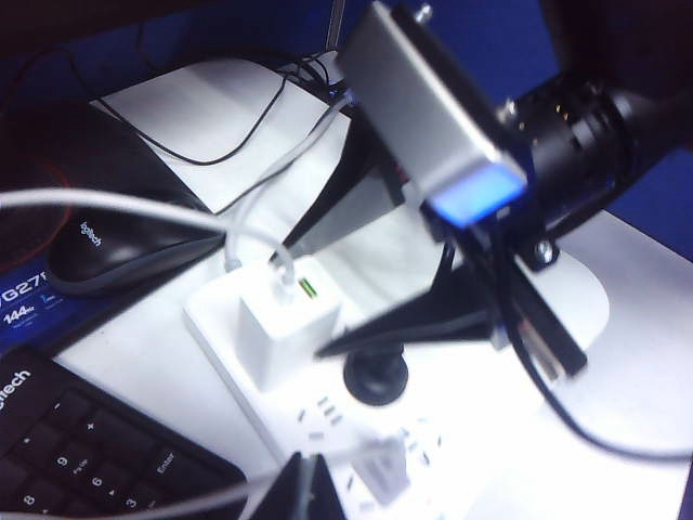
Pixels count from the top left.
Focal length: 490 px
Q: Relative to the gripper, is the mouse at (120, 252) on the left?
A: Yes
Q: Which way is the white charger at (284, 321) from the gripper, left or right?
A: Left!
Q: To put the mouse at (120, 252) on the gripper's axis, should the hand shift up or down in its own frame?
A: To aim directly at the mouse at (120, 252), the end effector must shift, in its own frame, down.
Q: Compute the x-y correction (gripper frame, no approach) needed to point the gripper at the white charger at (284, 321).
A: In the tool frame, pointing the fingers straight at the white charger at (284, 321) calls for a shift of 27 millimeters left and 62 millimeters down.
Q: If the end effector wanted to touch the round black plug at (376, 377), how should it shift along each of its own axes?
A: It's 20 millimeters right, 114 millimeters down and 148 millimeters forward in the gripper's frame.
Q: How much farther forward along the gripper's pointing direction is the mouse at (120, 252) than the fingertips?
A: Approximately 198 millimeters.
